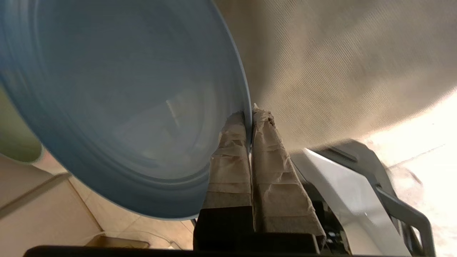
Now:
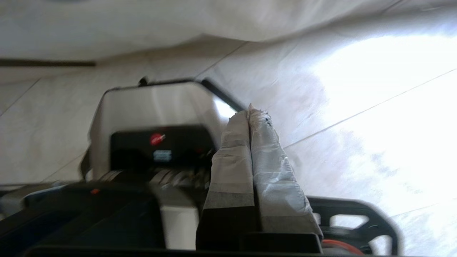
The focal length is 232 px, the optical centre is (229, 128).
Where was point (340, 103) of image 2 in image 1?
out of view
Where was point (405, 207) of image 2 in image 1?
out of view
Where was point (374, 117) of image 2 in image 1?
out of view
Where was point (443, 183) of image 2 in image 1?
out of view
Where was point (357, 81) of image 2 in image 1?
out of view
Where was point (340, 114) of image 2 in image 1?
out of view
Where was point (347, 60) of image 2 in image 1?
out of view
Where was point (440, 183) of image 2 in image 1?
out of view
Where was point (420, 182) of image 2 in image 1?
out of view
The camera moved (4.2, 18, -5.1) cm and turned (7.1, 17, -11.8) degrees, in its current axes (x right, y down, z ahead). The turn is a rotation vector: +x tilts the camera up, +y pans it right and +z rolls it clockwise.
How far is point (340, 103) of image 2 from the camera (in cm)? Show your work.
Same point in image 1: out of view, so can't triangulate
Depth by eye ≈ 67.2 cm
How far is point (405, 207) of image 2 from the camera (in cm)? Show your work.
Same point in image 1: out of view, so can't triangulate
Depth by eye ≈ 70.3 cm
